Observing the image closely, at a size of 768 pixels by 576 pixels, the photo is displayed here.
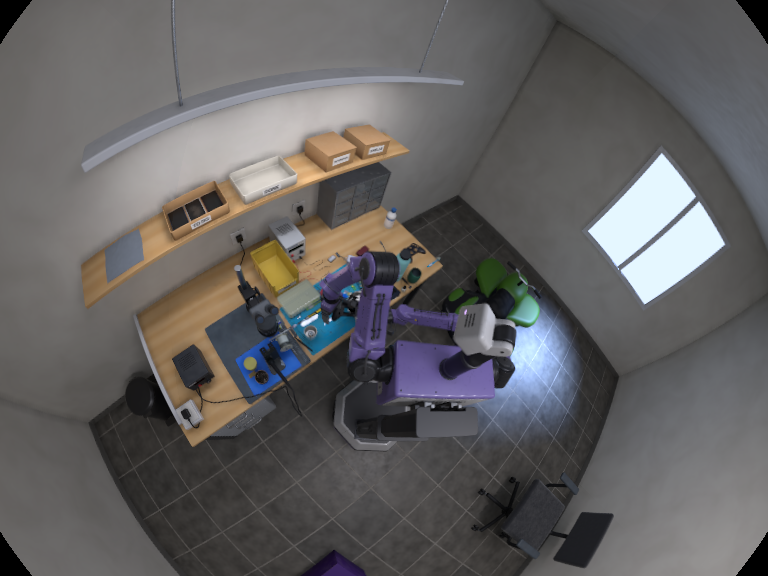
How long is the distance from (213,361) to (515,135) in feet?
10.19

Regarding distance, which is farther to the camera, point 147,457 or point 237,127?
point 147,457

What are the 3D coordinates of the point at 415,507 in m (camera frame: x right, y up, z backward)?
(0.225, -1.570, -1.513)

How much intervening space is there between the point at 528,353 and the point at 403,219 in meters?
1.84

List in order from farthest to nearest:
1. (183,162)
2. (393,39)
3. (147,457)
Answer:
(147,457) → (393,39) → (183,162)

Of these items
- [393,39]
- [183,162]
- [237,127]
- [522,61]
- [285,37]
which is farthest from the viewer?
[522,61]

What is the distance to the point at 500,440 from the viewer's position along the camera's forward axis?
1904 mm

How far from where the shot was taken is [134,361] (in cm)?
119.0

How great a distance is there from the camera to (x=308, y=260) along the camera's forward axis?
143.9cm

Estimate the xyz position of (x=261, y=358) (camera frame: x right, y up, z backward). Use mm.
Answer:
(-547, -315, -1113)

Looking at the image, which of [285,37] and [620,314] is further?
[620,314]

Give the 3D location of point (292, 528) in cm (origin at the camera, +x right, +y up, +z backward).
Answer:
(-60.8, -159.7, -125.2)

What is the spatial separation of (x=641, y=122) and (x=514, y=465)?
123.83 inches

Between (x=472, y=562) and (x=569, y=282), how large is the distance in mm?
2975

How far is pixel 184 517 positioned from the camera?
104.0 centimetres

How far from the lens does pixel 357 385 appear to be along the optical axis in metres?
1.66

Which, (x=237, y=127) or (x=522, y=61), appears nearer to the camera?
(x=237, y=127)

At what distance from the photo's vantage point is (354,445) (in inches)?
58.97

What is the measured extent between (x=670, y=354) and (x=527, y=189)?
2.59 m

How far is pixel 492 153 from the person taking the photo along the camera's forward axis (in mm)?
2600

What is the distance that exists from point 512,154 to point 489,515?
133.37 inches

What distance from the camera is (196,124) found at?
2.194 ft

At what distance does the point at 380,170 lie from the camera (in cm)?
151.2
